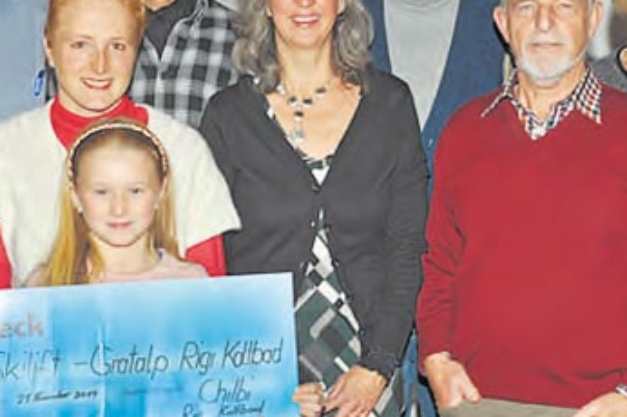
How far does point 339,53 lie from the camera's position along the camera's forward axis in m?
2.82

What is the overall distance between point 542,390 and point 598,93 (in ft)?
1.84

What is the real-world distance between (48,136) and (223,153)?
13.9 inches

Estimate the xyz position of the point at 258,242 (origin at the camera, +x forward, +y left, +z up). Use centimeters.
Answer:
(276, 11, -7)

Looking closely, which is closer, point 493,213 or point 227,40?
point 493,213

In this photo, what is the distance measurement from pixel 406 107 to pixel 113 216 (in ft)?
2.20

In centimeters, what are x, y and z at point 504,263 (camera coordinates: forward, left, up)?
(256, -35, -10)

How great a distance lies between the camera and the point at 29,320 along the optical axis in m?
2.47

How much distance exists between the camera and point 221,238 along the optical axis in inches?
108

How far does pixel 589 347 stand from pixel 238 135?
806mm

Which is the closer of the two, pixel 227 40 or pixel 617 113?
pixel 617 113

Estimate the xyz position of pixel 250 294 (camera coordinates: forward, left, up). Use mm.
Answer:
(2560, 116, -160)

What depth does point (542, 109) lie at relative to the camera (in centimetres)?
260

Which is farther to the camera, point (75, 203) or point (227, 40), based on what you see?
point (227, 40)

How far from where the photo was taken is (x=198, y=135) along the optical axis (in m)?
2.72

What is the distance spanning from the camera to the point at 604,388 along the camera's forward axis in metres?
2.53

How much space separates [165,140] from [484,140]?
0.61 metres

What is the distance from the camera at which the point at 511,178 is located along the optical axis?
2566 mm

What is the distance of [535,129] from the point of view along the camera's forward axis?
259cm

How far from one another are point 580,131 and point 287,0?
64 cm

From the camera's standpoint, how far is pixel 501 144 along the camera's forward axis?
261 centimetres
